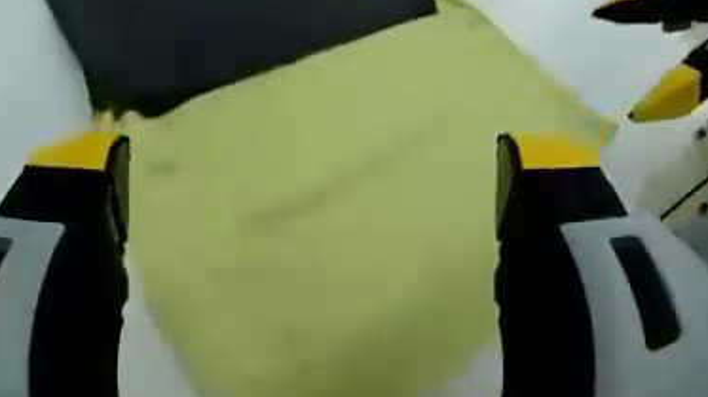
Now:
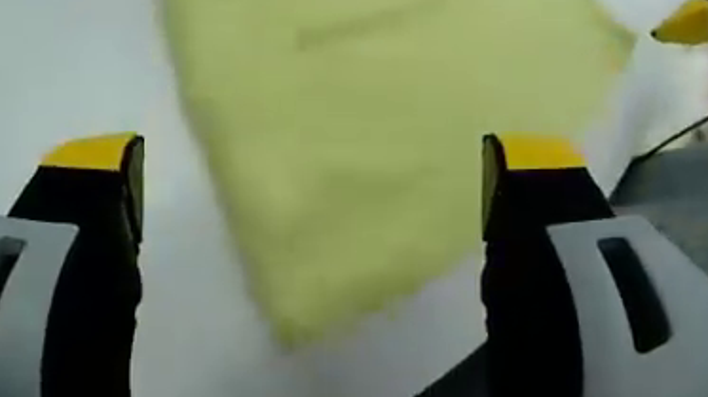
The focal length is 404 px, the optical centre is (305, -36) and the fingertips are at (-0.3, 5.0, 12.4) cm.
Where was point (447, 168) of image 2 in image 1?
[414, 317]
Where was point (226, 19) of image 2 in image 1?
[175, 218]
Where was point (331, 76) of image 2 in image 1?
[288, 257]
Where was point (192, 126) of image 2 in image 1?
[155, 318]
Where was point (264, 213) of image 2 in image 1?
[234, 386]
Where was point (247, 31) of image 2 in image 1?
[197, 222]
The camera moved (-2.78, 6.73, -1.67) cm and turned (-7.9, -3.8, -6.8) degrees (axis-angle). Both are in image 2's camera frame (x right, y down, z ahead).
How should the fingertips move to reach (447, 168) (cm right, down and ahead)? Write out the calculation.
Same point in image 1: (414, 317)
Lens distortion: too large to triangulate
Estimated depth ≈ 18.2 cm
Right of the camera ≈ 7.4 cm
Down from the camera ≈ 10.6 cm
From the fingertips = (right, down, depth) - fingertips = (7.4, 10.6, 18.2) - (-0.3, 5.0, 12.4) = (7.7, 5.6, 5.8) cm
If I closed now, would that point be between the fingertips? no
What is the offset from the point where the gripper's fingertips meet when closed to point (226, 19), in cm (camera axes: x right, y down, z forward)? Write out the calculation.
Same point in image 1: (175, 218)
Lens distortion: too large to triangulate
Estimated depth ≈ 21.0 cm
Right of the camera = (x - centre x) * depth / focal length = (226 - 305) * 21.0 / 404 = -4.1 cm
Down from the camera = (y - centre y) * depth / focal length = (19 - (-36)) * 21.0 / 404 = 2.9 cm
From the fingertips = (right, down, depth) - fingertips = (-4.1, 2.9, 21.0) - (-0.3, 5.0, 12.4) = (-3.8, -2.1, 8.6) cm
If I closed now, would that point be between the fingertips? no
